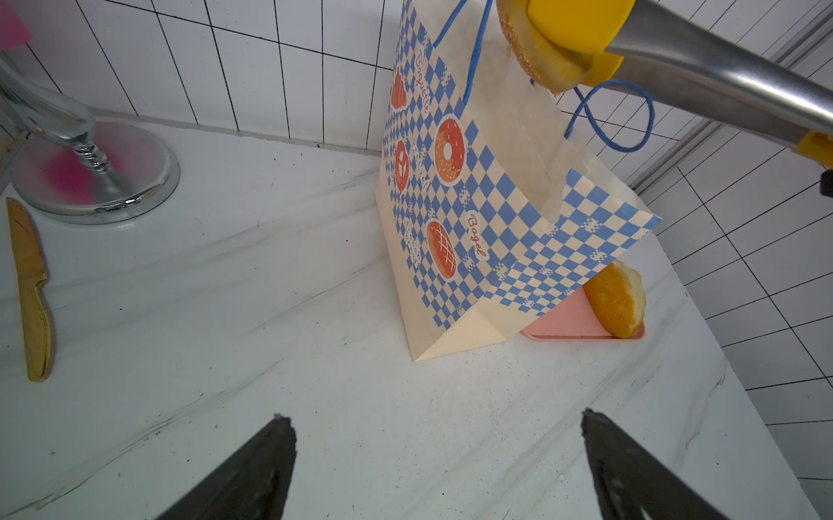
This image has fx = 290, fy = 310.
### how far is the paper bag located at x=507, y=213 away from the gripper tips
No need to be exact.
0.12 m.

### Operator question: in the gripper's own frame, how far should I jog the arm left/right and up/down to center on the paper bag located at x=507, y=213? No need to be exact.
0.05 m right and 0.03 m up.

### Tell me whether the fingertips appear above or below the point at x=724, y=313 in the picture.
Below.

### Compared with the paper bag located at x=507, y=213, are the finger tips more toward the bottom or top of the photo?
Bottom.

